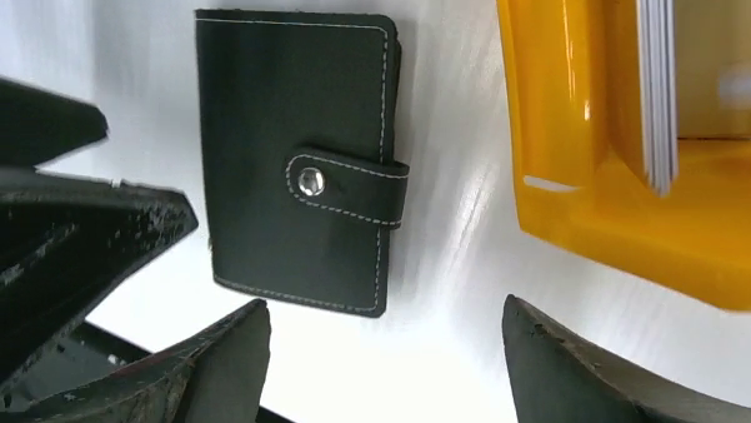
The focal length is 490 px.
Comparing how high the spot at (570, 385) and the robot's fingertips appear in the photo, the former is lower.
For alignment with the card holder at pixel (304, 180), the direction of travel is left.
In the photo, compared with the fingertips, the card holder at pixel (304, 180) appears higher.
